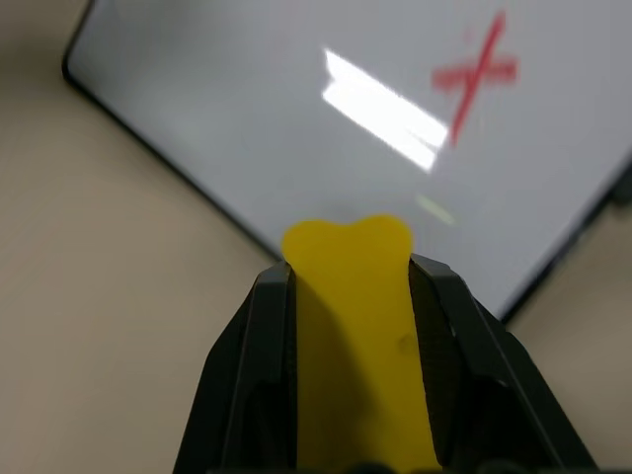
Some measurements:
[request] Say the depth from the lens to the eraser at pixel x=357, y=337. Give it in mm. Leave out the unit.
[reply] 90
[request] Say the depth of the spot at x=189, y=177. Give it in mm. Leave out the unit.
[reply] 188
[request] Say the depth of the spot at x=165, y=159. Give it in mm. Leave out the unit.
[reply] 193
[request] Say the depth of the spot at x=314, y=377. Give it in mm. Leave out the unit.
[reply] 88
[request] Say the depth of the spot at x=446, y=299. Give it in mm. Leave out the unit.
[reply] 74
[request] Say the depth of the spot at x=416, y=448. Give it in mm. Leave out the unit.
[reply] 78
